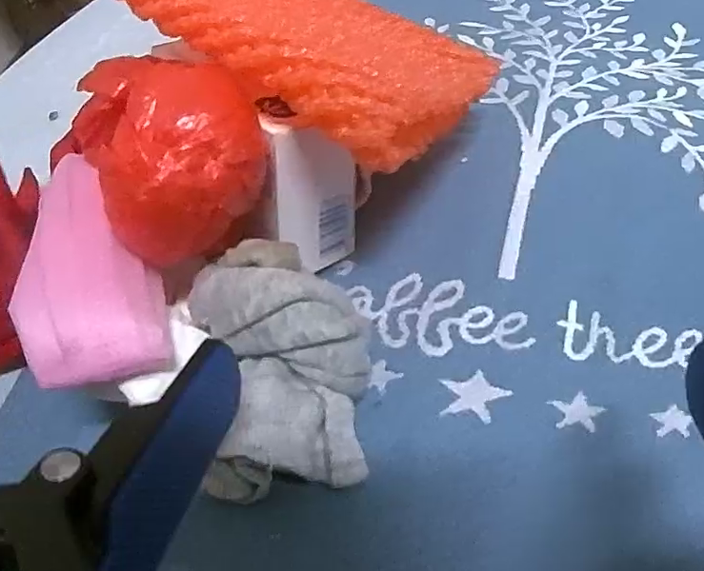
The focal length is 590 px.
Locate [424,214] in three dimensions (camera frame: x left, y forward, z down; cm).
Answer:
(-2.6, 21.2, -2.6)

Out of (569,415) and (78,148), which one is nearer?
(569,415)

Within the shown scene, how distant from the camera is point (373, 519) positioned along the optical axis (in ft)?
0.484

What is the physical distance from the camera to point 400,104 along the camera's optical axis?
15.1 cm

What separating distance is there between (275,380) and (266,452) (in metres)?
0.018

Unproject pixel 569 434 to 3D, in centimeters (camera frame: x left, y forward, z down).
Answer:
(-5.7, 14.9, 4.2)

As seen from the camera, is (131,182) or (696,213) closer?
(131,182)

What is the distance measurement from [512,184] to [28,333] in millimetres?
173

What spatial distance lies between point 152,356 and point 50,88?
317 millimetres

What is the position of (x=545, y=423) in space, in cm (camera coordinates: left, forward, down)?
(-5.2, 15.3, 4.0)

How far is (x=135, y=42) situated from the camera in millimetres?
377

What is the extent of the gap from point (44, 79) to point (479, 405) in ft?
1.282

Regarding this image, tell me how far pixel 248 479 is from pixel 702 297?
0.147 meters

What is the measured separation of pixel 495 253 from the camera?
0.635ft

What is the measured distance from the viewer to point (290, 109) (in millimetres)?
166

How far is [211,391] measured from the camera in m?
0.111

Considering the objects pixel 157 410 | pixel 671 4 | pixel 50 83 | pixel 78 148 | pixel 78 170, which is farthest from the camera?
pixel 50 83

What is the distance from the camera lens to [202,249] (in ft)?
0.512

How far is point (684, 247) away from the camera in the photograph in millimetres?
175

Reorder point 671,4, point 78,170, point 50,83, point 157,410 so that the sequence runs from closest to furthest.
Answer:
point 157,410 → point 78,170 → point 671,4 → point 50,83

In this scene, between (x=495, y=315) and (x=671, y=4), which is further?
(x=671, y=4)

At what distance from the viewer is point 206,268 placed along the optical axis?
6.21 inches
